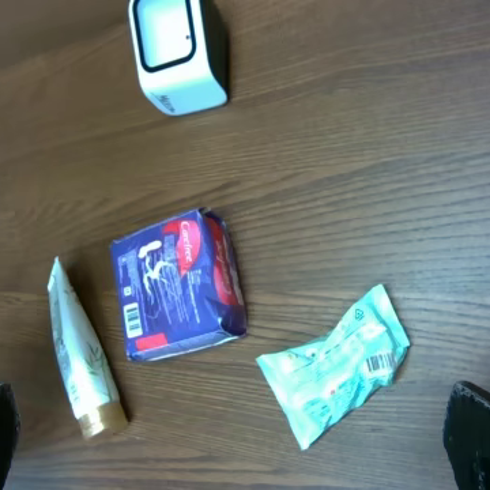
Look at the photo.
Measure the sideways offset of the green packet @ column 324, row 374 from the jaws. (in centimeters)

Should be 8.0 cm to the right.

Left or right: where is the white tube relative to the jaws?

I'd say left.

Please find the distance between the white barcode @ column 131, row 311 and the gripper's fingertips. (in centimeters)

Around 36.8 cm, I'd say.

